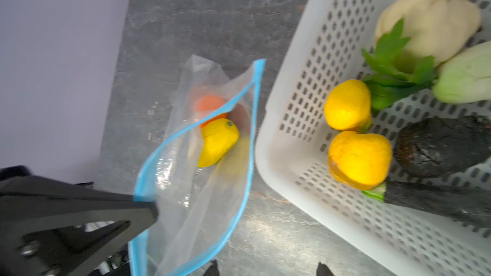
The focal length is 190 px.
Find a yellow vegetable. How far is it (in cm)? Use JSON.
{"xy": [360, 153], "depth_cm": 19.2}
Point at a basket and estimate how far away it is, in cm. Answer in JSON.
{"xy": [473, 268], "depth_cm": 18.2}
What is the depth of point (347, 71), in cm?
25.0
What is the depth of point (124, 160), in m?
0.459
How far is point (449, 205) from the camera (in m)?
0.193
